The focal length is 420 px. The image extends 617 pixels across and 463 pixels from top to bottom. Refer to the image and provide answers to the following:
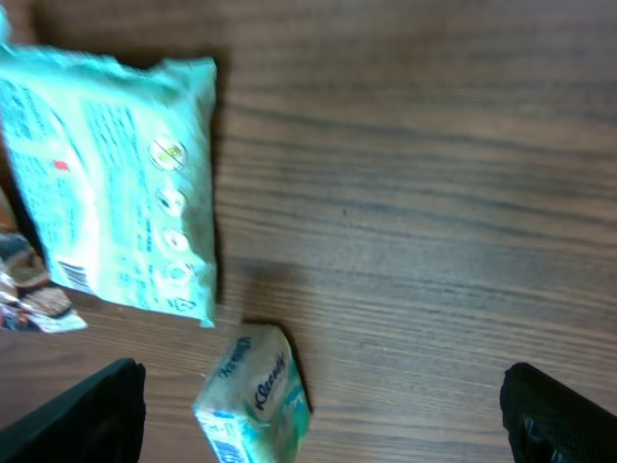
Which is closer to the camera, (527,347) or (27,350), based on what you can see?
(527,347)

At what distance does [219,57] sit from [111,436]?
0.386 feet

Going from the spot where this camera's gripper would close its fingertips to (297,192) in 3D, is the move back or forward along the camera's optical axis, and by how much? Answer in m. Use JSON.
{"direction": "forward", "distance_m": 0.071}

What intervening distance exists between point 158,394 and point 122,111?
0.198 m

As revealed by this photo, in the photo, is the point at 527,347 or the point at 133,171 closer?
the point at 133,171

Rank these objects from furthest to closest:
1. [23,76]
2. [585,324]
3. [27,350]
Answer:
[27,350], [585,324], [23,76]

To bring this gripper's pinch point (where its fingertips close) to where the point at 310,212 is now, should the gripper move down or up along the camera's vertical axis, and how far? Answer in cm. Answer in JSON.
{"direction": "up", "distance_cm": 4.2}

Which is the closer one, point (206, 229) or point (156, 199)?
point (156, 199)

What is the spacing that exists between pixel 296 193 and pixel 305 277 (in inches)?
1.63

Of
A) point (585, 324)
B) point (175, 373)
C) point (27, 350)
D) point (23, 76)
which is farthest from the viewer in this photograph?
point (27, 350)

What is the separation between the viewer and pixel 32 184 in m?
0.165

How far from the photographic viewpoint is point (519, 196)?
5.60 inches

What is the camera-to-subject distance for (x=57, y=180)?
16.0 centimetres

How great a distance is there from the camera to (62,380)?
0.948 feet

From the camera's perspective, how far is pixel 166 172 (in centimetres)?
14.4

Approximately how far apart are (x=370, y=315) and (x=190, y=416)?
0.156 metres

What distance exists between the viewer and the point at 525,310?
16.6 centimetres

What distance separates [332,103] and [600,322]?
5.38 inches

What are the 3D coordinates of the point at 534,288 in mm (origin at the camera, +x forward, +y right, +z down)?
(159, 90, 23)

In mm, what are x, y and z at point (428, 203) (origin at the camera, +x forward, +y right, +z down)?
(153, 45, -10)

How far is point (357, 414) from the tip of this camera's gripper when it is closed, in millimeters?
152

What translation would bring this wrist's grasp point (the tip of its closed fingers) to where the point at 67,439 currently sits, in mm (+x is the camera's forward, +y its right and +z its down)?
(-24, -45, 0)

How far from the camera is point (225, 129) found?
0.159 m

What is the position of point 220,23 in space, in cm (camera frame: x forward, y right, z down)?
(14.0, -2.9, -6.9)

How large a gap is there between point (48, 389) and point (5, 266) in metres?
0.151

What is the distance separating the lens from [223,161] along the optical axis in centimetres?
16.7

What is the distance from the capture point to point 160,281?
6.94 inches
